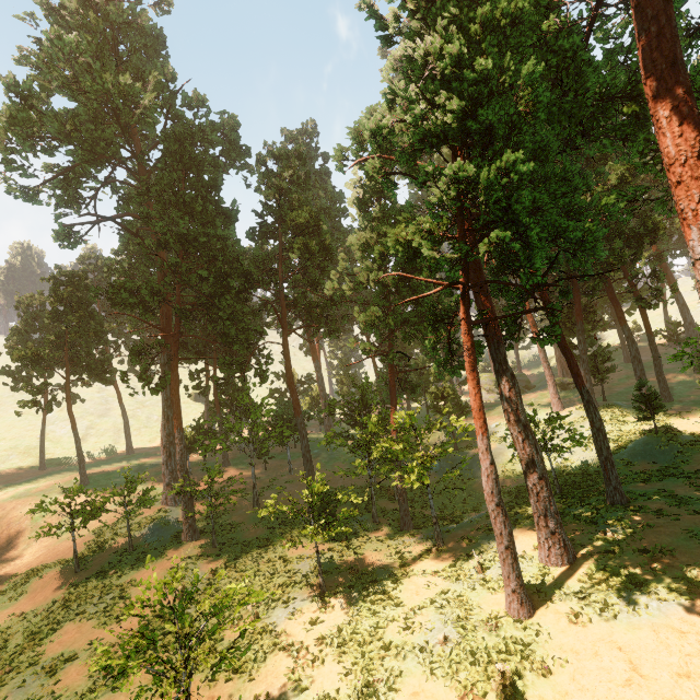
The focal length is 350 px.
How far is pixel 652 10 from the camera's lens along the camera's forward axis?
889 cm

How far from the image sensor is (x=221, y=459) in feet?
141

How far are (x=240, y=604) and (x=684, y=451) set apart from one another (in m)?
25.8

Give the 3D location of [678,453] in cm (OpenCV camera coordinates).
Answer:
(1976, 622, 2105)

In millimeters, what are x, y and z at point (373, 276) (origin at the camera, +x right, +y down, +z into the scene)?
(1347, -4229, 20047)

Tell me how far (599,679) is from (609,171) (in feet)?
108

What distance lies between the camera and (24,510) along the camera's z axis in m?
33.7

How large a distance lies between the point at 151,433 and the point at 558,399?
206 feet

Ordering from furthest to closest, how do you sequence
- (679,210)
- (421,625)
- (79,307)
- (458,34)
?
(79,307)
(421,625)
(458,34)
(679,210)

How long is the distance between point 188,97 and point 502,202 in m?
30.7

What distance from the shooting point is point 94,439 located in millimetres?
58438

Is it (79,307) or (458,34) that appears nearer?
(458,34)

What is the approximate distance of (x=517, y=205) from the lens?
33.6 ft

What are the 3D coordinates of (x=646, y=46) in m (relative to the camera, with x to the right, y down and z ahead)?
(7.68, -7.85, 9.05)

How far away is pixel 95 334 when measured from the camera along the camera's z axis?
39.7 m

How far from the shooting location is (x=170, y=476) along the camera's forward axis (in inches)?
1218

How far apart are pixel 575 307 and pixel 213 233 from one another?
31.2m

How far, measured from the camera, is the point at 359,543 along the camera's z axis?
20984 millimetres

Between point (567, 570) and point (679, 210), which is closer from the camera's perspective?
point (679, 210)

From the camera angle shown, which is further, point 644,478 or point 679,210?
point 644,478

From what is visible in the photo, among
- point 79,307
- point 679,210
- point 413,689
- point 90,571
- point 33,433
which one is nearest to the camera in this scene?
point 679,210

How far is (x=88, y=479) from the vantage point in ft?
126

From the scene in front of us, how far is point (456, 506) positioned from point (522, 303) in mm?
18509
